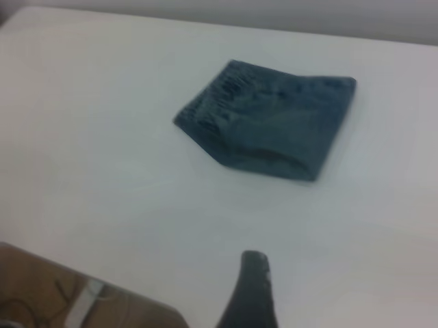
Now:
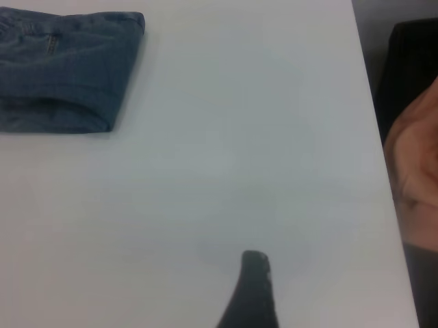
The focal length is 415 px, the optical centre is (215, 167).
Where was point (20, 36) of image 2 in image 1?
[254, 93]
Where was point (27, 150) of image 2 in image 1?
[246, 186]
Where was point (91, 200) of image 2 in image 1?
[291, 239]
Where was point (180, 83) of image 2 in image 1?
[381, 147]
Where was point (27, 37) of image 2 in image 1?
[259, 94]
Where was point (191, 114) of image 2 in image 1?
[387, 179]
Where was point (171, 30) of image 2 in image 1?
[379, 94]
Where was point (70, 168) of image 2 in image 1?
[277, 208]
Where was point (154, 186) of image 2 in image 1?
[345, 239]
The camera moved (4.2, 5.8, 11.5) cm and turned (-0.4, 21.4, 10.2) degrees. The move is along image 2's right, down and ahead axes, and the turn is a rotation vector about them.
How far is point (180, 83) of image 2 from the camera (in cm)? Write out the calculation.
In image 1: (381, 147)
Lens distortion: small
Corrected for the turn = (381, 147) rotated by (0.4, -21.4, -10.2) degrees = (213, 132)
Disparity in y = 132 - 83 = 49 px
Pixels from centre = 132 - 167 = -35 px
Depth = (focal length × move down - pixels from centre × move ahead) / disparity = (415 × 5.8 - (-35) × 11.5) / 49 = (2407 - (-402.5)) / 49 = 2809.5 / 49 = 57.3 cm
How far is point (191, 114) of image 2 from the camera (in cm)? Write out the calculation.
In image 1: (387, 179)
Lens distortion: small
Corrected for the turn = (387, 179) rotated by (0.4, -21.4, -10.2) degrees = (223, 160)
Disparity in y = 160 - 114 = 46 px
Pixels from centre = 160 - 167 = -7 px
Depth = (focal length × move down - pixels from centre × move ahead) / disparity = (415 × 5.8 - (-7) × 11.5) / 46 = (2407 - (-80.5)) / 46 = 2487.5 / 46 = 54.1 cm
